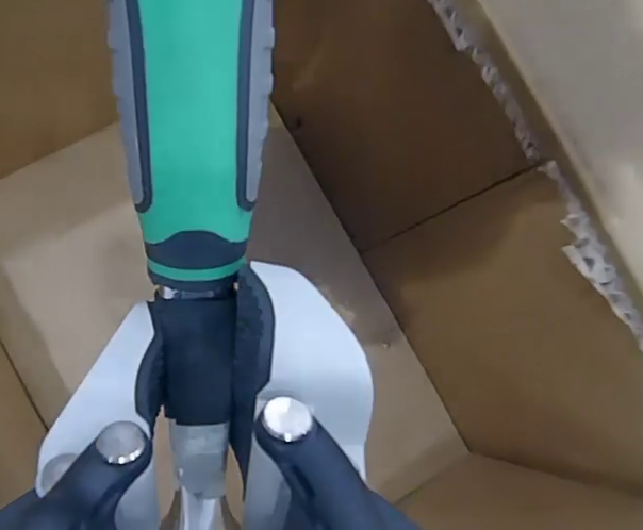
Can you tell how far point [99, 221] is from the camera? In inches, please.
11.4 inches
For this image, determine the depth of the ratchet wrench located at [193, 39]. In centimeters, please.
8.5 centimeters
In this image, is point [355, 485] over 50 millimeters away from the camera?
yes
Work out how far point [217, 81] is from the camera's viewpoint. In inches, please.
3.5 inches
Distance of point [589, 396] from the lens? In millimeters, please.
233 millimeters
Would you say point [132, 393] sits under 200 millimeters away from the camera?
yes
